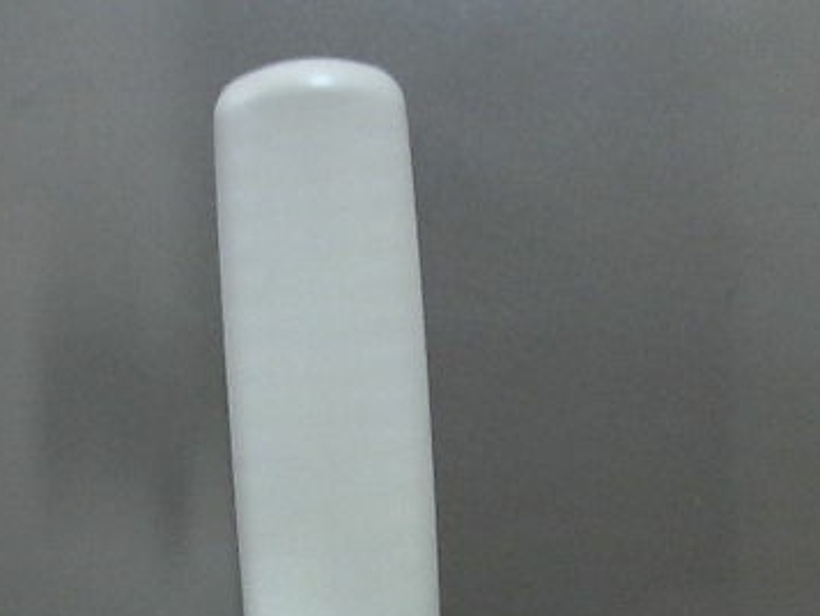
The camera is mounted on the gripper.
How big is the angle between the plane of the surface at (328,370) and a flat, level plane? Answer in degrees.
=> 2 degrees
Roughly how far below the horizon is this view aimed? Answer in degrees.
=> 86 degrees
